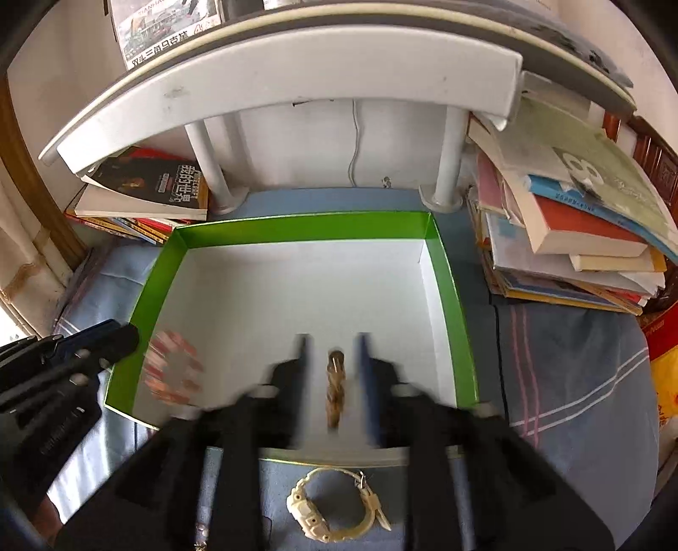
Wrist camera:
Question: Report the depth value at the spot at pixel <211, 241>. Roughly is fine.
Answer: About 263 millimeters

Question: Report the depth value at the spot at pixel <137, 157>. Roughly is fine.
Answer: About 323 millimeters

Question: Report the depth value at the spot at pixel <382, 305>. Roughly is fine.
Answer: About 252 millimeters

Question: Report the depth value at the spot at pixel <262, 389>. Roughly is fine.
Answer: About 83 millimeters

